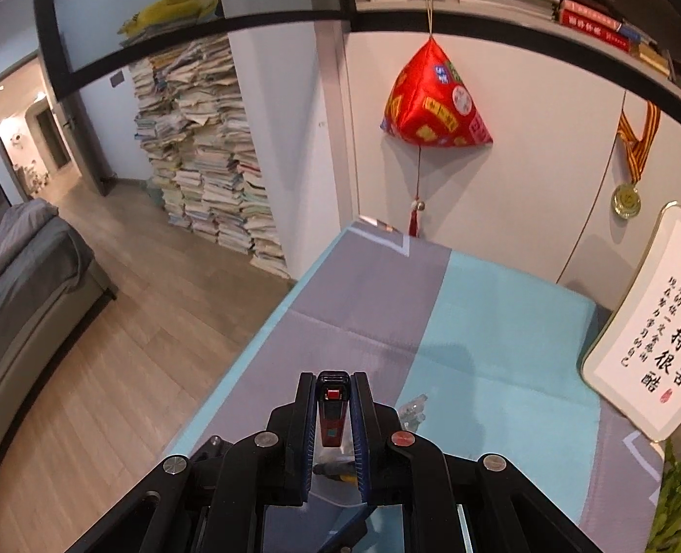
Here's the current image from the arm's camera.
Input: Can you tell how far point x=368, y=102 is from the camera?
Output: Maybe 53.5 centimeters.
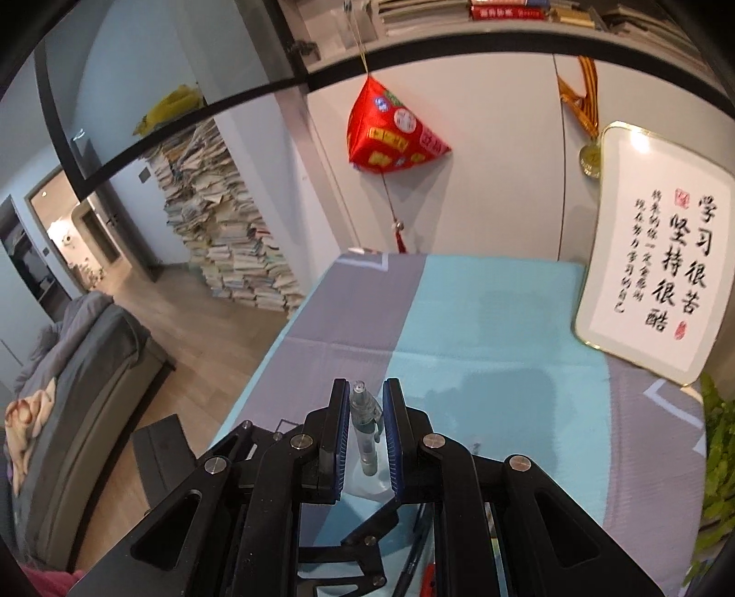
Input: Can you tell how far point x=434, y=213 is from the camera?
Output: Maybe 59.7 centimeters.
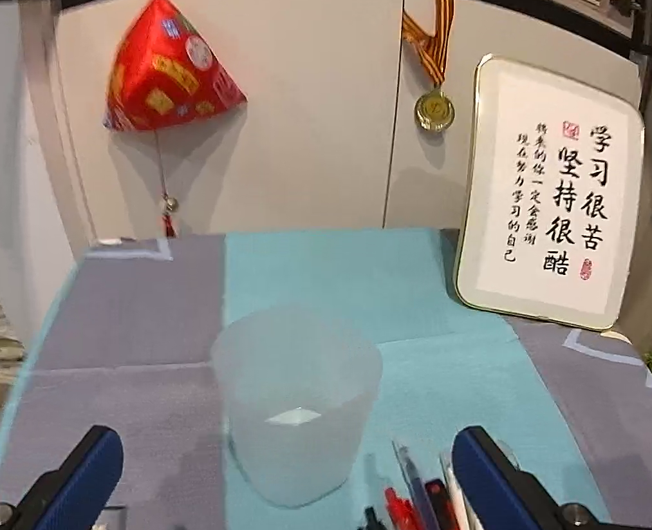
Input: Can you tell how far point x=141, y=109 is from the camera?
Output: Maybe 39.4 centimeters.
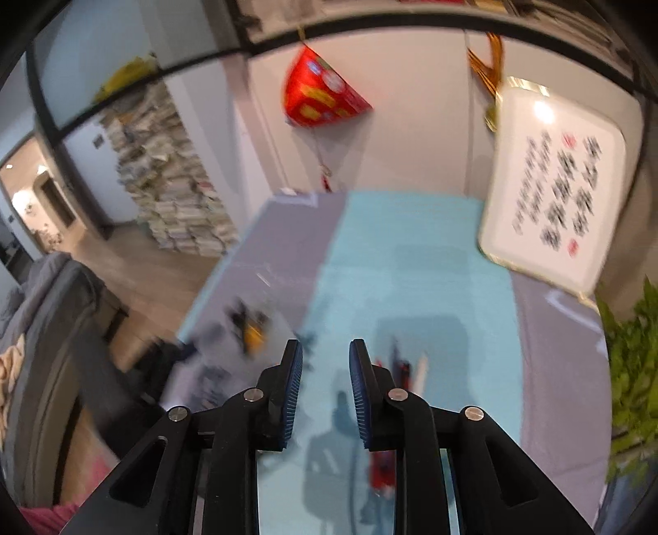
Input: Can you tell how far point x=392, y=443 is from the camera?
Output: Maybe 6.4 centimeters.
